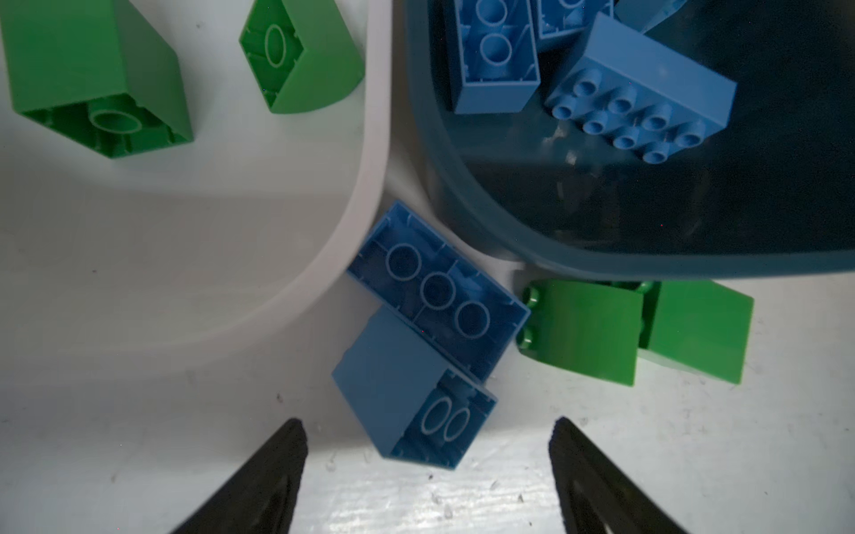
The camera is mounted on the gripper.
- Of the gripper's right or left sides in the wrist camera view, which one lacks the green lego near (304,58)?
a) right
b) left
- a)
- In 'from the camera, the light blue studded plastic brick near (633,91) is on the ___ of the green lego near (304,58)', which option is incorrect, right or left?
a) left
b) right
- a)
